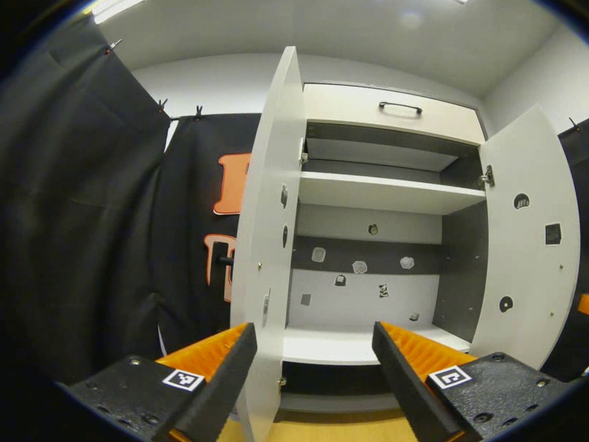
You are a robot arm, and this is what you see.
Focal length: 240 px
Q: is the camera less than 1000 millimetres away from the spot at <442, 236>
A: yes
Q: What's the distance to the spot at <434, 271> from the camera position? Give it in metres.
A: 0.683
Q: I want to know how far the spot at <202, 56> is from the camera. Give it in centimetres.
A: 172.6
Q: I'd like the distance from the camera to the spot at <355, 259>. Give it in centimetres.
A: 72.5
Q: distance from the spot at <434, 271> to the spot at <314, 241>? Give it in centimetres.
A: 44.4
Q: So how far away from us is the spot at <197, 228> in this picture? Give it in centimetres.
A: 92.5
